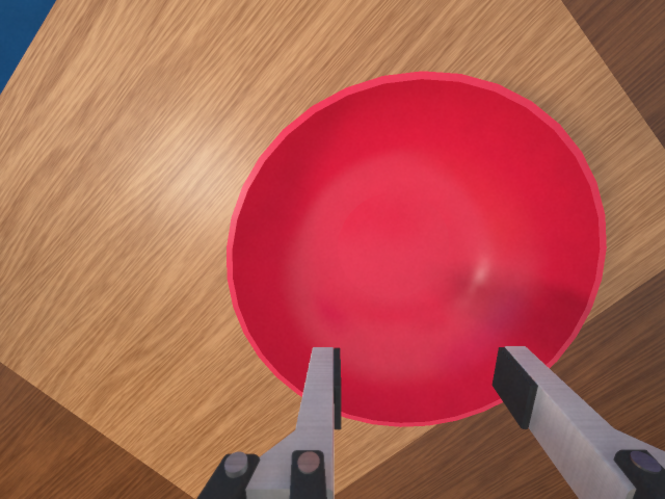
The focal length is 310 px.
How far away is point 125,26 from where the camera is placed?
181mm

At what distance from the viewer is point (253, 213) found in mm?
162

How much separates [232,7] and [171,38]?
40 mm

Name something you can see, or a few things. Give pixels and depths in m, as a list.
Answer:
- bowl [416, 243]: 0.206 m

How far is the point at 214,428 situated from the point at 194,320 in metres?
0.10

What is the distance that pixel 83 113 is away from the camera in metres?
0.20

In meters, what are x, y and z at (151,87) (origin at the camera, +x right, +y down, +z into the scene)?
(-0.111, -0.099, 0.189)

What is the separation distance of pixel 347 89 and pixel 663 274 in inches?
9.81

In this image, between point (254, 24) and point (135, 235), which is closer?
point (254, 24)

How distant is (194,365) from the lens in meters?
0.25

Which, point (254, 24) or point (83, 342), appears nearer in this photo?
point (254, 24)

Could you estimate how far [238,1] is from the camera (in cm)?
17.5

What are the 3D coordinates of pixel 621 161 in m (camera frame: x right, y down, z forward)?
(0.179, -0.054, 0.190)

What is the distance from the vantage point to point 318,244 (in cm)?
20.7

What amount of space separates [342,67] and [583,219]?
152mm

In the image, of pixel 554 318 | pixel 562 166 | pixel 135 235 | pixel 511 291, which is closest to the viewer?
pixel 562 166

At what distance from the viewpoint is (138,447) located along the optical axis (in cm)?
27.3

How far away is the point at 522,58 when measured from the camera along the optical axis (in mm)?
177
